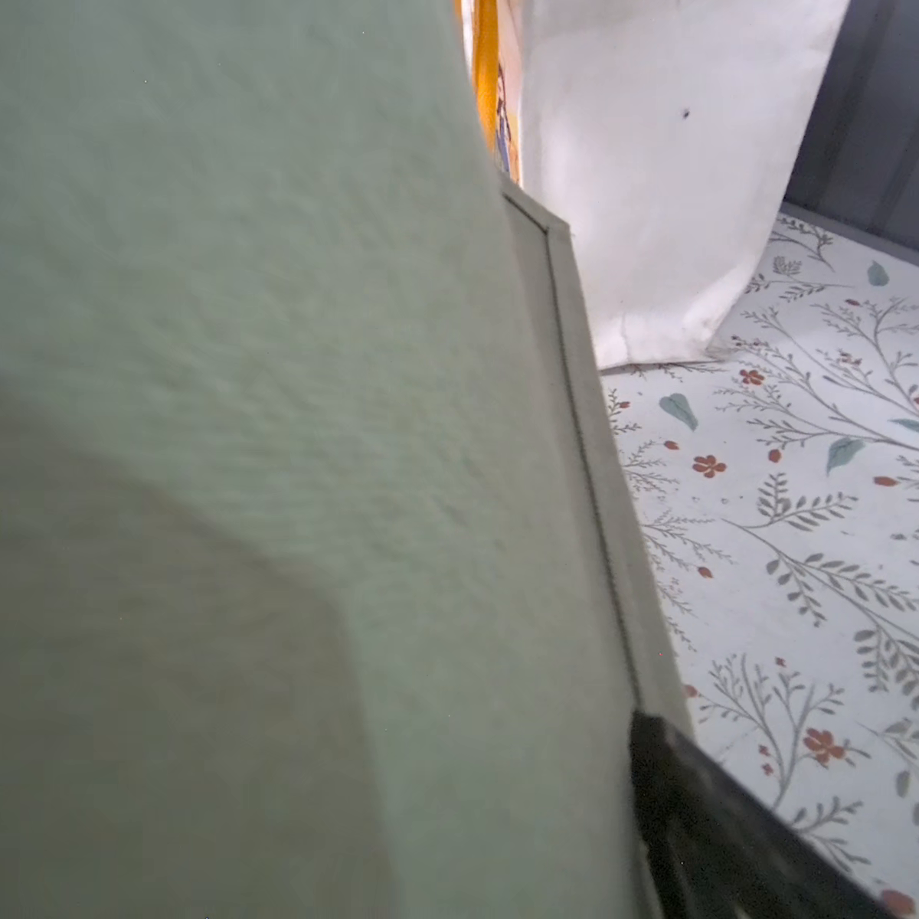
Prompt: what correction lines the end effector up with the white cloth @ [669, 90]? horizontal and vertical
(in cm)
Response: 13.8 cm right and 12.3 cm up

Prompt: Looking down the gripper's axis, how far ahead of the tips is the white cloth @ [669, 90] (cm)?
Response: 24.4 cm

